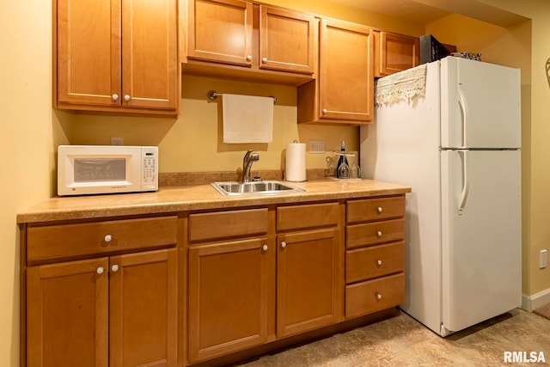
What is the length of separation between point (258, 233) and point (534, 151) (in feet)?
7.18

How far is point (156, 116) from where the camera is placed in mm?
1871

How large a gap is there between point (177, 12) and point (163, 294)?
1529 mm

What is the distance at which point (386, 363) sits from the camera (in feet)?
5.31

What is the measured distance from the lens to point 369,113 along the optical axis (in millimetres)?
2250

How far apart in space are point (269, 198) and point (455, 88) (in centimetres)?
132

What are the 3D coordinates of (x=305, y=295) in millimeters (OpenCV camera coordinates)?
(179, 654, 1683)

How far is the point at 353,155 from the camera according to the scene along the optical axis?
252 centimetres

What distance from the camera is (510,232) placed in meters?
2.00

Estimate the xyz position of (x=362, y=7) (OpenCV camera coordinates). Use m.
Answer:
(0.74, -1.50, 2.45)

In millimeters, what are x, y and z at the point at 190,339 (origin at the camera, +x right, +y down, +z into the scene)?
(-417, 771, 1416)

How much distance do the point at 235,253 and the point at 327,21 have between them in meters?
1.73

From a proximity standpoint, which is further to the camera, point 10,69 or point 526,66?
point 526,66

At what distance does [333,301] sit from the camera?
1762 millimetres

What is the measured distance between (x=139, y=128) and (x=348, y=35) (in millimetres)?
1628

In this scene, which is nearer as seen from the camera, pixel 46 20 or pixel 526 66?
pixel 46 20

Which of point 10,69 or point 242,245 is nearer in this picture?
point 10,69

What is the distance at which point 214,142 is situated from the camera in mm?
2107

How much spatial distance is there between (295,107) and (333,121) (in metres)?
0.36

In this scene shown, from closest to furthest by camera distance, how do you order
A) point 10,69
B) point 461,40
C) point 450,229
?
1. point 10,69
2. point 450,229
3. point 461,40

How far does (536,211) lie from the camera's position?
2189 millimetres

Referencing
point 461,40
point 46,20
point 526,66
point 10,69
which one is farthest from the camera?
point 461,40

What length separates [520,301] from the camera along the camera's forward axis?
206 centimetres
